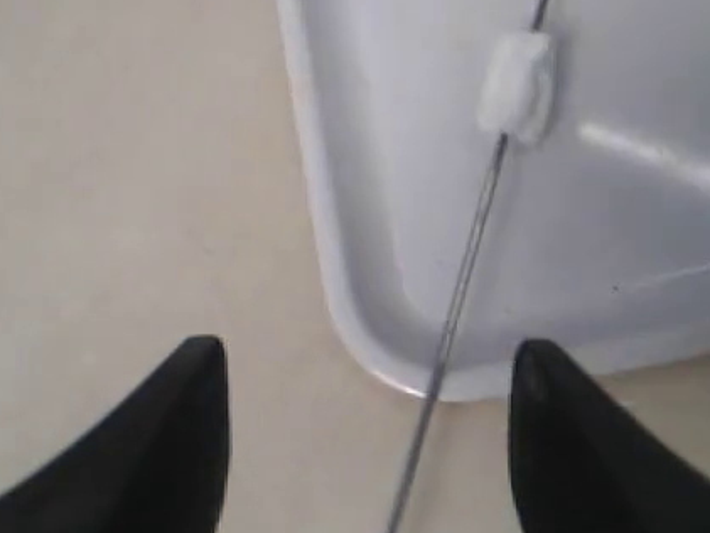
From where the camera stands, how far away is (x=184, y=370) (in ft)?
0.34

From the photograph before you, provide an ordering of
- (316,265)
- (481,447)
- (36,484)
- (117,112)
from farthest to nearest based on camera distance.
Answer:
(117,112)
(316,265)
(481,447)
(36,484)

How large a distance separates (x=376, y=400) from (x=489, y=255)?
0.04 m

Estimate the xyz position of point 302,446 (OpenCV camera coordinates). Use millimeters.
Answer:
(-12, 43, 205)

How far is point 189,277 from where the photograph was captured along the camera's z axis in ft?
0.73

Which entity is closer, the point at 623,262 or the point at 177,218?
the point at 623,262

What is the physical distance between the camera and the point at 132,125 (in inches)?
9.50

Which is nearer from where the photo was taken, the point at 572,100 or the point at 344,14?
the point at 572,100

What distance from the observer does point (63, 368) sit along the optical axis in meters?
0.22

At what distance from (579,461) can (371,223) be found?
5.03 inches

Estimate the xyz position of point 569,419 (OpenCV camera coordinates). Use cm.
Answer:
(2.4, 1.7, 9.5)

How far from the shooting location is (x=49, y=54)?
25.5cm

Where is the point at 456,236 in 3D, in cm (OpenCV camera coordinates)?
(2.6, -0.7, 21.0)

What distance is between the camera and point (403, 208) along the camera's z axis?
0.703ft

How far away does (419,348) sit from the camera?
0.20 meters

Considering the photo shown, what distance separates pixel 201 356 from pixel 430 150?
0.12 m

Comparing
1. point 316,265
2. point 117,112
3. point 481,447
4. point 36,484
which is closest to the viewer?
point 36,484

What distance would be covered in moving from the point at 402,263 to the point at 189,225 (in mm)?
61

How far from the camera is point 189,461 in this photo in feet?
0.33

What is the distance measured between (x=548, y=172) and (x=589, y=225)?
17 mm

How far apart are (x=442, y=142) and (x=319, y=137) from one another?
3.3 centimetres

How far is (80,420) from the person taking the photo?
0.22m

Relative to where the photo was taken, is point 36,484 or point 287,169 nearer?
point 36,484
